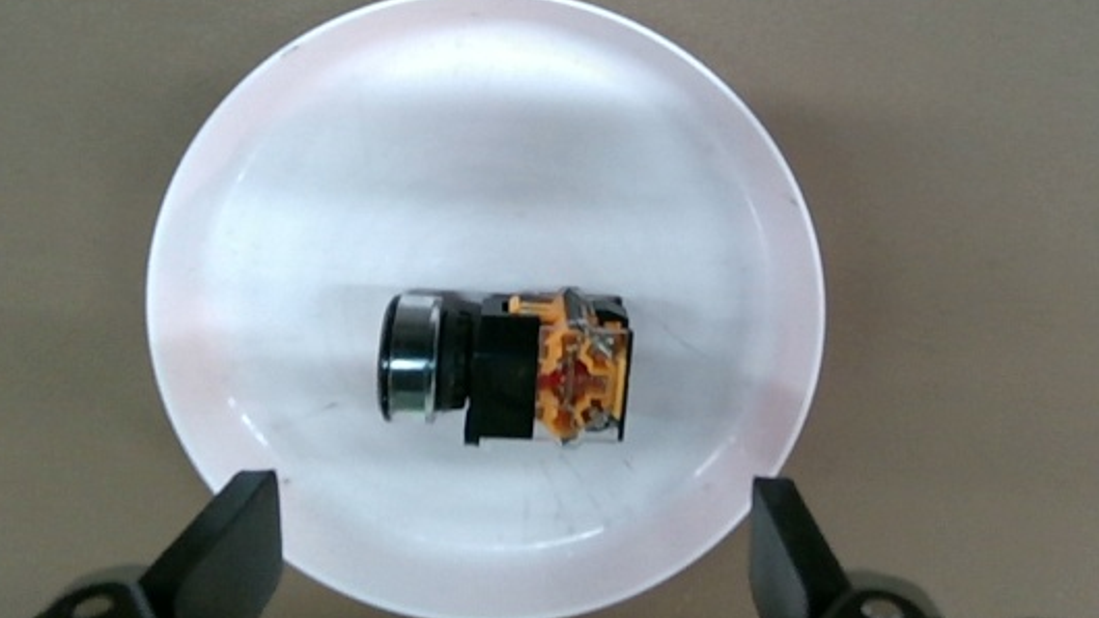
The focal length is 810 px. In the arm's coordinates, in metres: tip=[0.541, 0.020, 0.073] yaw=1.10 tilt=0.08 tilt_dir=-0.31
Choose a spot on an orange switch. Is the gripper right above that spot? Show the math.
Orange switch: at (509, 368)
Where the gripper would land: (529, 402)
Offset right in the picture ≈ -0.005 m
Offset up in the picture ≈ 0.010 m
Picture right, in the arm's axes = (cos(yaw), sin(yaw)) = (cos(1.10), sin(1.10)) = (0.454, 0.891)
Picture up, in the arm's axes = (-sin(yaw), cos(yaw)) = (-0.891, 0.454)
Move = offset right * picture right + offset up * picture up = -0.005 * (0.454, 0.891) + 0.010 * (-0.891, 0.454) = (-0.011, 0.000) m
Goal = tip + move = (0.541, 0.020) + (-0.011, 0.000) = (0.530, 0.020) m
Length of the move = sqrt((-0.011)^2 + 0.000^2) = 0.011 m
Lined up (within 0.02 m)? 0.011 < 0.02, so yes
